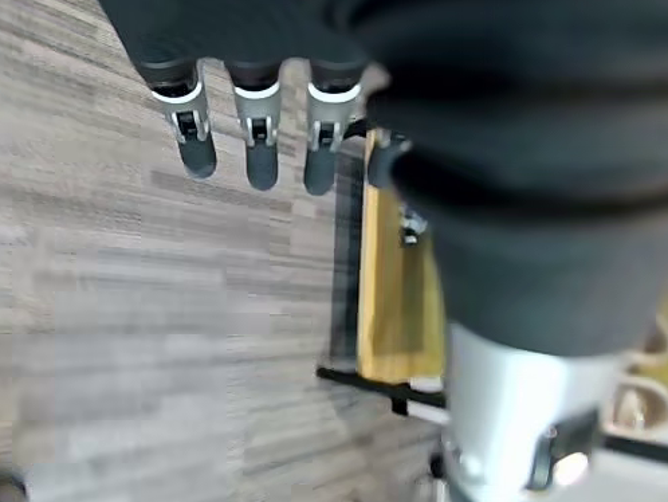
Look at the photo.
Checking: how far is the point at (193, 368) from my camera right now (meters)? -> 0.677 meters
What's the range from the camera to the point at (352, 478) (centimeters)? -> 93.4 centimeters
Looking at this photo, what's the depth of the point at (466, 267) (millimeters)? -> 75 millimeters
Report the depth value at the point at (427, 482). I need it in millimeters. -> 1140 millimeters
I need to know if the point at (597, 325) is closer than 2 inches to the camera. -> nope
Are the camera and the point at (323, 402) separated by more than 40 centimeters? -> yep
